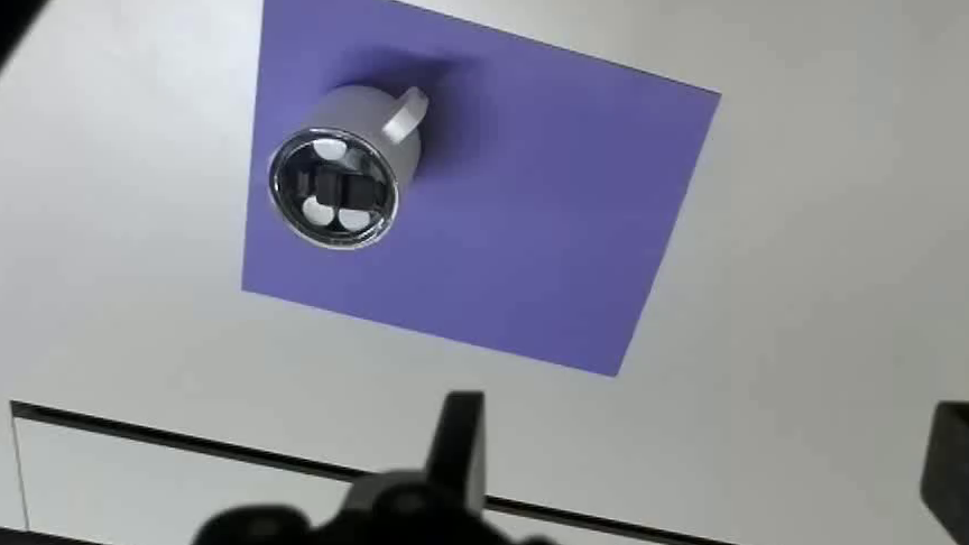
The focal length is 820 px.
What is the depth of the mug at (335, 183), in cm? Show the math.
Real size: about 11.8 cm
Opposite edges: (310, 240), (377, 88)
Size in pixels = sqrt((377 - 310)^2 + (240 - 88)^2) = 166 px
Depth = focal length * real size / size in pixels = 820 * 11.8 / 166 = 58.3 cm
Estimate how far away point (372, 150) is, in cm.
52.1
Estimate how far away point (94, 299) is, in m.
0.698
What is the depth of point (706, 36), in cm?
57.6
